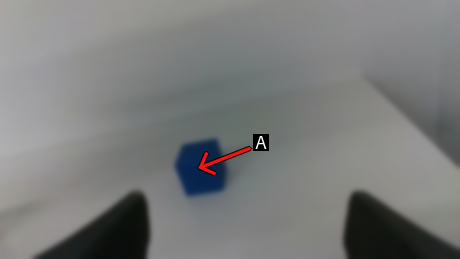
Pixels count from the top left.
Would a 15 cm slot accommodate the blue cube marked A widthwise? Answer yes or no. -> yes
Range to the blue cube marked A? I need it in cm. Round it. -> about 40 cm
